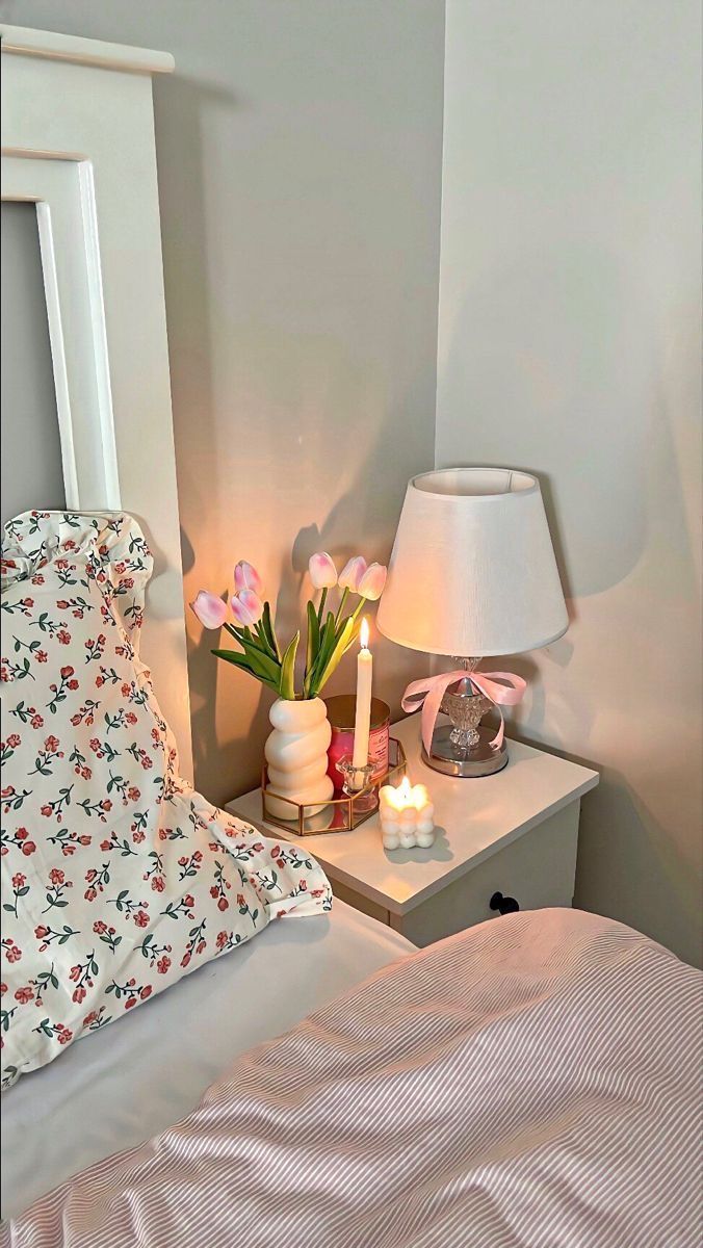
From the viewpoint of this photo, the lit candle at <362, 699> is 1.91 meters away.
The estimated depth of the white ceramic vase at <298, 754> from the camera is 1.91 meters.
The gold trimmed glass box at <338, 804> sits 1.96 meters from the camera.
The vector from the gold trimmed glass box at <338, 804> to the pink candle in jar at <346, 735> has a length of 0.08 meters.
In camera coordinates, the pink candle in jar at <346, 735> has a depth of 1.97 meters.
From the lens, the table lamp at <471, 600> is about 1.94 meters away.
